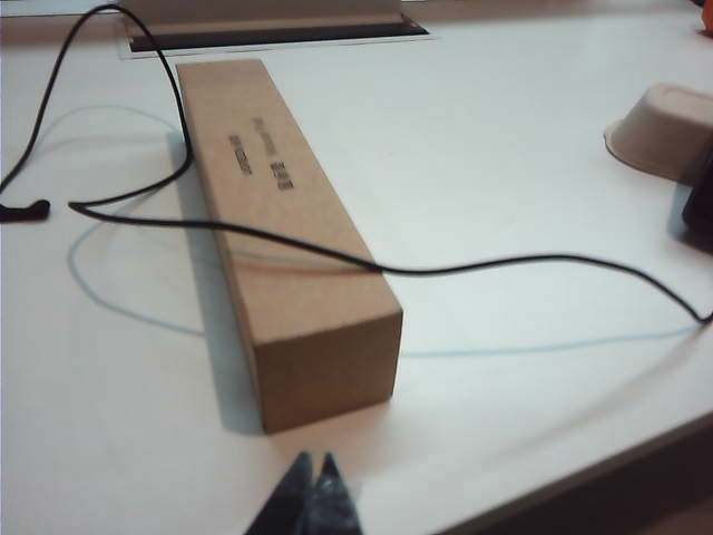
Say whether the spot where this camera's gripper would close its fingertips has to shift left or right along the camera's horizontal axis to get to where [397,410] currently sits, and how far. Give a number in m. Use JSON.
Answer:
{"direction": "right", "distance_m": 0.025}

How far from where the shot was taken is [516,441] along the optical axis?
0.817 feet

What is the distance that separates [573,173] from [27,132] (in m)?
0.470

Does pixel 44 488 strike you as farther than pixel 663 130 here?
No

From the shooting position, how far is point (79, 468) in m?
0.222

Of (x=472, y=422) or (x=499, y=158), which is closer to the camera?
(x=472, y=422)

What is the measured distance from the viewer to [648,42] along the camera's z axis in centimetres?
75.0

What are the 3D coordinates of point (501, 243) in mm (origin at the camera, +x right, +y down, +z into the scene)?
(99, -18, 367)

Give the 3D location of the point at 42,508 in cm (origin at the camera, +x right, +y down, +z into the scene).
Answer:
(-13.4, 9.9, 20.9)

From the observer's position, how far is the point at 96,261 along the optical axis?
318 mm

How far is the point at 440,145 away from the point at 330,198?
0.227 m

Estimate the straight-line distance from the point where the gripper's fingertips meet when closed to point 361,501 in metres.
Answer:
0.142

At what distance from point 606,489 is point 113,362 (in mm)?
263

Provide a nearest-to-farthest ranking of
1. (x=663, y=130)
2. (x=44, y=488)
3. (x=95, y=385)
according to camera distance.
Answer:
(x=44, y=488) < (x=95, y=385) < (x=663, y=130)

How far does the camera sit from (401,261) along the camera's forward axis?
0.344m

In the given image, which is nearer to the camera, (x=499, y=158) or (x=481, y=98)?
(x=499, y=158)

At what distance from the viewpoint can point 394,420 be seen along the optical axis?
0.828ft

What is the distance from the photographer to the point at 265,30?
660mm

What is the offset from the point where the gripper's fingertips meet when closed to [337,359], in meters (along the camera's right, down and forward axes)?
(-0.003, 0.002, 0.126)

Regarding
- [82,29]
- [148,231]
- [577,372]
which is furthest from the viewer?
[82,29]

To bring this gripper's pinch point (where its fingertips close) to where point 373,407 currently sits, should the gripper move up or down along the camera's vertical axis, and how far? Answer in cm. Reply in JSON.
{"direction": "down", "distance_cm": 3.3}

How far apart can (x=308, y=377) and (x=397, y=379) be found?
2.57 inches

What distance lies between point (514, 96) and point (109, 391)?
49.8 cm

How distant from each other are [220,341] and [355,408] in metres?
0.086

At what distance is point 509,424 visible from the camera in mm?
256

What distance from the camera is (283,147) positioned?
0.311 meters

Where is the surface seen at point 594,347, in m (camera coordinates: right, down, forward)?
(0.135, 0.046, 0.300)
